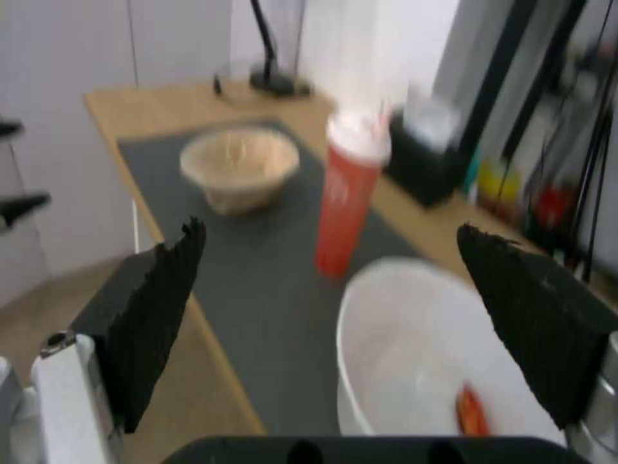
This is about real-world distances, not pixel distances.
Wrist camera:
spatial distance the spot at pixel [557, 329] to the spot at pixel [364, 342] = 0.357 m.
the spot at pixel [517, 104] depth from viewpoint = 1.152 m.
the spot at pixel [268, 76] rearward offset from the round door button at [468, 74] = Not visible.
